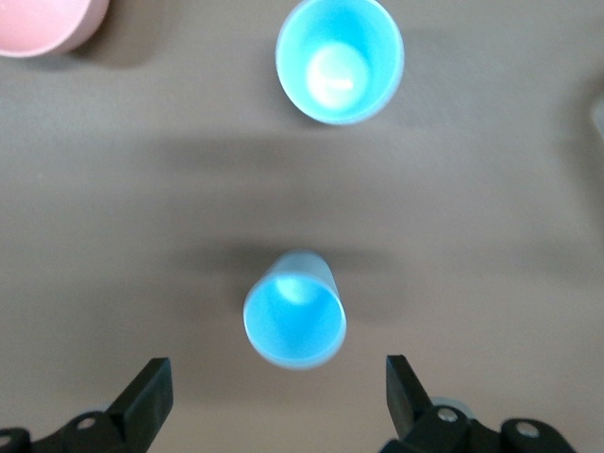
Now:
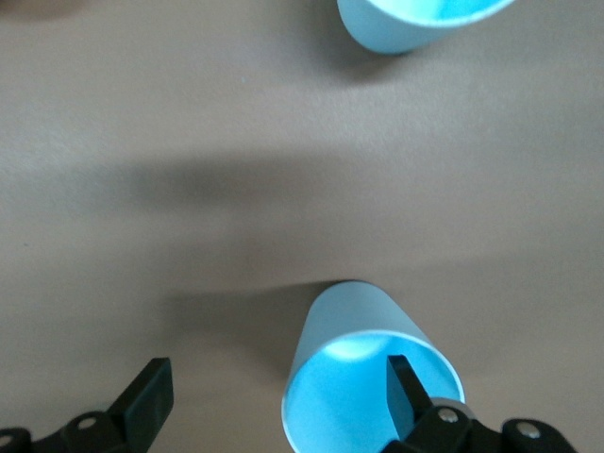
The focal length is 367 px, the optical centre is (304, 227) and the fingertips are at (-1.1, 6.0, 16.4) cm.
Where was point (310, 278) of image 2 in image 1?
[275, 243]
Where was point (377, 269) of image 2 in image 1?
[319, 244]
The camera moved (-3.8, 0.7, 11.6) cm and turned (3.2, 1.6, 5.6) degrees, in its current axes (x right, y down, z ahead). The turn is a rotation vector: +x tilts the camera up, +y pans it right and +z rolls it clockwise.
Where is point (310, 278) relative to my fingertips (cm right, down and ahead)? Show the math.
Same point in image 1: (275, 243)
Lens distortion: small
Corrected for the turn = (275, 243) rotated by (-3.2, -1.6, -5.6) degrees = (267, 267)
Disparity in x = 267 − 310 = -43 px
Pixels from centre = 267 − 304 = -37 px
Depth = (focal length × move right − pixels from centre × move ahead) / disparity = (367 × (-3.8) − (-37) × 11.6) / (-43) = (-1394.6 − (-429.2)) / (-43) = -965.4 / (-43) = 22.5 cm
Right of the camera = (x − centre x) × depth / focal length = (310 − 304) × 22.5 / 367 = 0.4 cm
Down from the camera = (y − centre y) × depth / focal length = (278 − 227) × 22.5 / 367 = 3.1 cm
Offset = (right, down, depth) − fingertips = (0.4, 3.1, 22.5) − (-1.1, 6.0, 16.4) = (1.5, -2.9, 6.1) cm
Would closing now pinch that exact spot? no
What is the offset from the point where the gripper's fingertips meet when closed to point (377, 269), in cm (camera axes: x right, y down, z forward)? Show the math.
Same point in image 1: (319, 244)
Lens distortion: small
Corrected for the turn = (319, 244) rotated by (-3.2, -1.6, -5.6) degrees = (311, 264)
Disparity in x = 311 − 377 = -66 px
Pixels from centre = 311 − 304 = 7 px
Depth = (focal length × move right − pixels from centre × move ahead) / disparity = (367 × (-3.8) − 7 × 11.6) / (-66) = (-1394.6 − 81.2) / (-66) = -1475.8 / (-66) = 22.4 cm
Right of the camera = (x − centre x) × depth / focal length = (377 − 304) × 22.4 / 367 = 4.5 cm
Down from the camera = (y − centre y) × depth / focal length = (269 − 227) × 22.4 / 367 = 2.6 cm
Offset = (right, down, depth) − fingertips = (4.5, 2.6, 22.4) − (-1.1, 6.0, 16.4) = (5.6, -3.4, 6.0) cm
Would closing now pinch that exact spot? no
